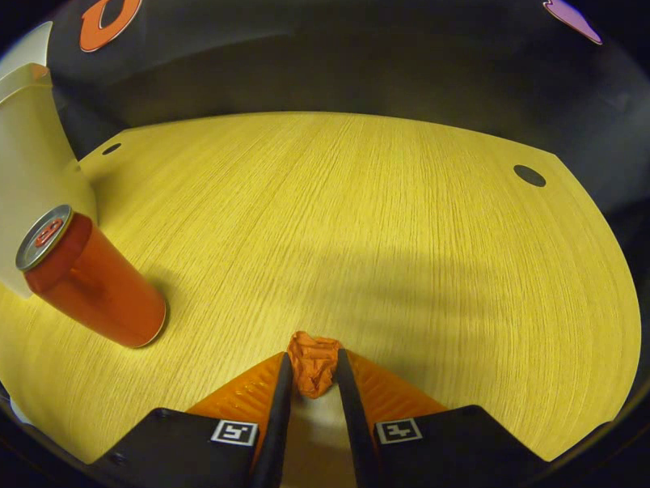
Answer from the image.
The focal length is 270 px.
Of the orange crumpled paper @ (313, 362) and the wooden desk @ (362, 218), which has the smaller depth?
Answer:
orange crumpled paper
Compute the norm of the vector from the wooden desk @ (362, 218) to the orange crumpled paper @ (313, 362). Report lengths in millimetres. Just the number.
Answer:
139
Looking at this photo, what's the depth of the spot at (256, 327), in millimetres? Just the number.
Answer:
156
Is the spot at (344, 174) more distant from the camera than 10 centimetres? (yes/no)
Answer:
Yes.
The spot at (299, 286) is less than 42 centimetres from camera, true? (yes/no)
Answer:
Yes.
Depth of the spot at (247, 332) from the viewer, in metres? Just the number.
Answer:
0.153
